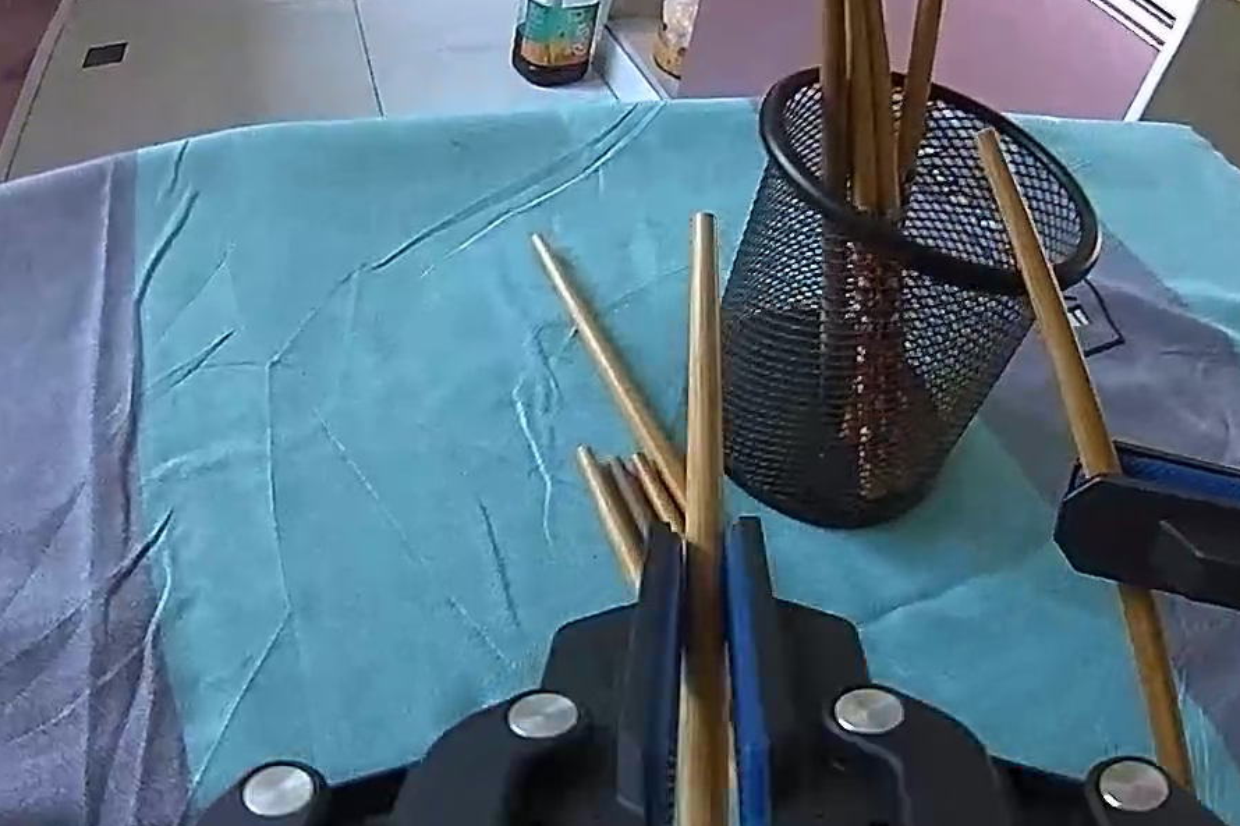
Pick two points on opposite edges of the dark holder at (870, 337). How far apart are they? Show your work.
Physical span ≈ 12.8 cm
Edge pixels: (861, 526), (946, 90)
Span in the image = sqrt((946 - 861)^2 + (526 - 90)^2) = 444 px
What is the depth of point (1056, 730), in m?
0.20
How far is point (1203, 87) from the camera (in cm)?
70.2
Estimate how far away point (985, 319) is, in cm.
18.7
